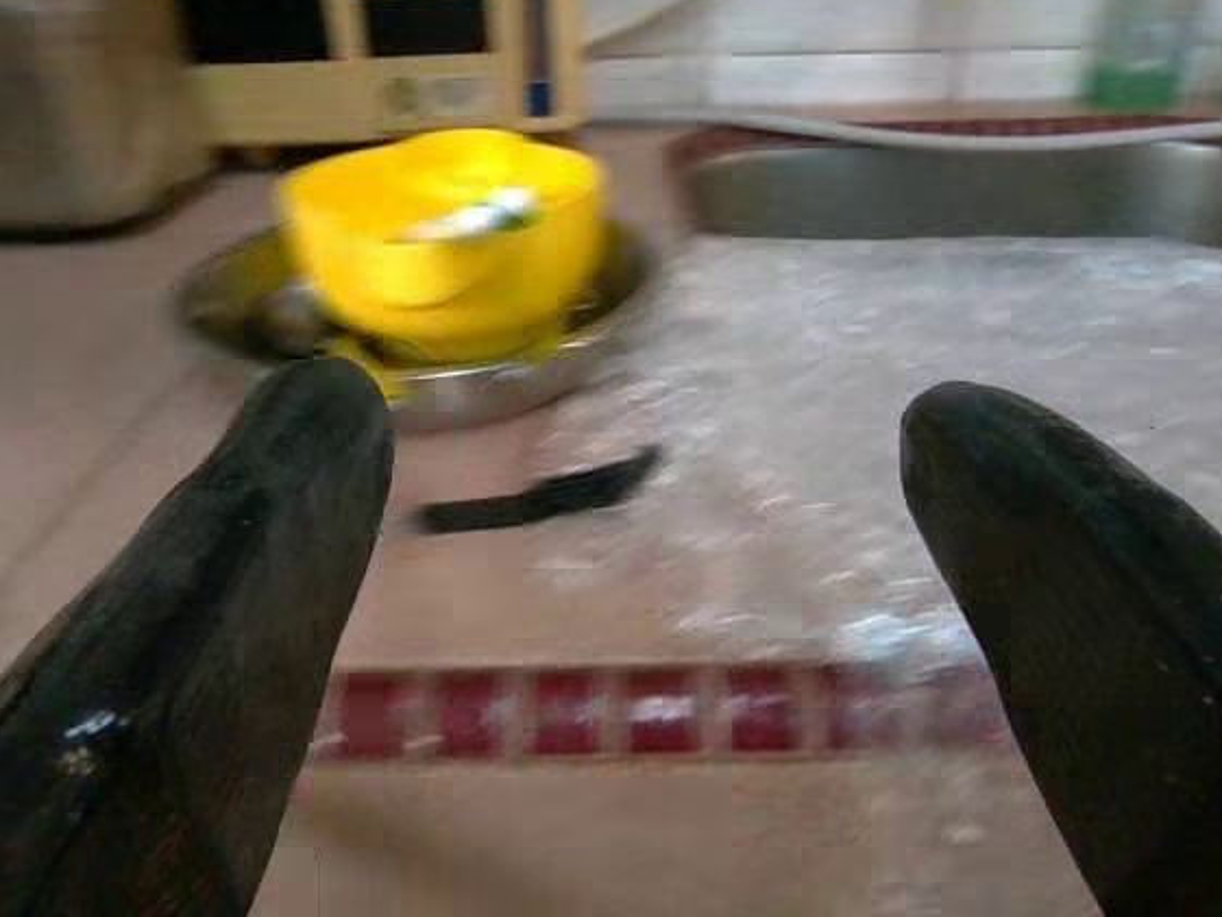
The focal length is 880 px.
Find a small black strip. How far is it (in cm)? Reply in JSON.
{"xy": [539, 493], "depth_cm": 23.1}
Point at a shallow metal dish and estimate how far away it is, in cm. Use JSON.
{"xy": [255, 308], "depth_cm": 30.6}
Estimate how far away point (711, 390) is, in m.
0.240
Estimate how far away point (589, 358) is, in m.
0.261
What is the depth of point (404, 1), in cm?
46.6
